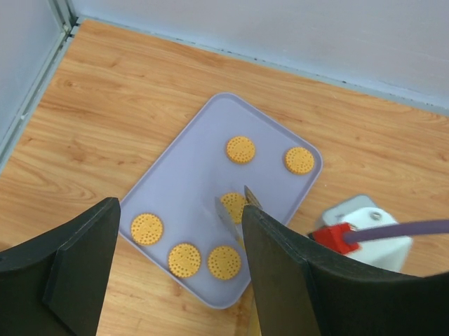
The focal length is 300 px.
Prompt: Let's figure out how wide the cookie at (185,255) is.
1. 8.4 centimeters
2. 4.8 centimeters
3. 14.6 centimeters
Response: 2. 4.8 centimeters

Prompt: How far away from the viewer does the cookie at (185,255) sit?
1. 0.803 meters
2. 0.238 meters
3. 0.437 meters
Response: 3. 0.437 meters

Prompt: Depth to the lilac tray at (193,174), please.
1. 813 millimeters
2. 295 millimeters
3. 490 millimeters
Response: 3. 490 millimeters

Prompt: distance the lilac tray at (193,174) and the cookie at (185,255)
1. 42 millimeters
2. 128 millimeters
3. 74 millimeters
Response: 2. 128 millimeters

